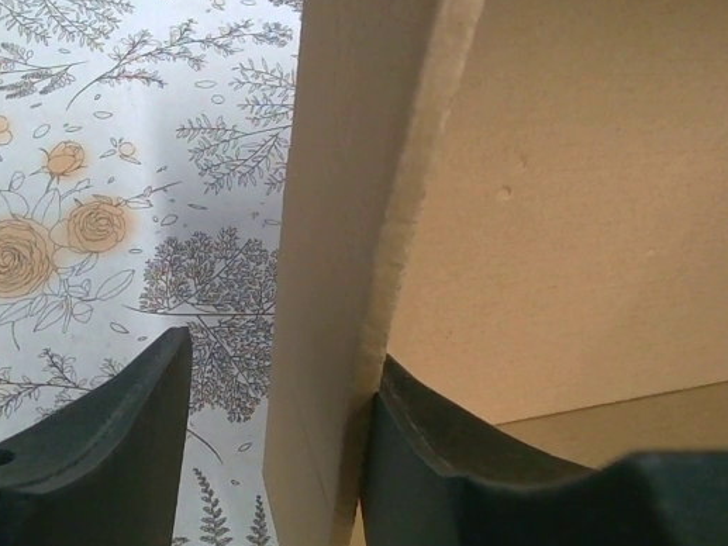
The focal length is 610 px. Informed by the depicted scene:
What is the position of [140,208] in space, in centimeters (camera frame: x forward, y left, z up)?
(27.7, 10.7, 3.1)

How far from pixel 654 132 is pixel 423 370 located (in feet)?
0.322

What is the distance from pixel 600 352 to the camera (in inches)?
9.28

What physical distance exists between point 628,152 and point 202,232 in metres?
0.180

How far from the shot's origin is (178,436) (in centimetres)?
12.1

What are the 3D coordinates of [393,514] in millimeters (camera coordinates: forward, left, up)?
(90, -4, -35)

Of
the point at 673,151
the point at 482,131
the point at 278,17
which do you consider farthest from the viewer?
the point at 278,17

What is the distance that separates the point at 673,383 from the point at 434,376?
0.119 metres

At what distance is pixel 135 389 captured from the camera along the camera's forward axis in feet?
0.329

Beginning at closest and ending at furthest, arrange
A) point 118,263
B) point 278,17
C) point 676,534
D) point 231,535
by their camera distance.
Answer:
1. point 676,534
2. point 231,535
3. point 118,263
4. point 278,17

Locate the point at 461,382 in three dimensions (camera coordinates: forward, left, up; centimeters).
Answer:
(21.6, -3.3, -3.8)

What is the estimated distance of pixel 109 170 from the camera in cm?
27.9

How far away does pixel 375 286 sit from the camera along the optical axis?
0.101 metres

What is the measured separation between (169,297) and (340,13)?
0.621 feet

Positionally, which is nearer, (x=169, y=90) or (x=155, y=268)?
(x=155, y=268)

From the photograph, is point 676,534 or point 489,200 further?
point 489,200

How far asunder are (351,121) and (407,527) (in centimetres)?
6.4

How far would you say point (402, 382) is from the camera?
113 millimetres

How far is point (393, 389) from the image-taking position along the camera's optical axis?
0.108 metres

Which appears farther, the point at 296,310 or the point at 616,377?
the point at 616,377

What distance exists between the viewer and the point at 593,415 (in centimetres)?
25.3

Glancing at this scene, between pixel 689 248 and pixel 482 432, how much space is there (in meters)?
0.161

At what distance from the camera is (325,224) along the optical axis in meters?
0.120
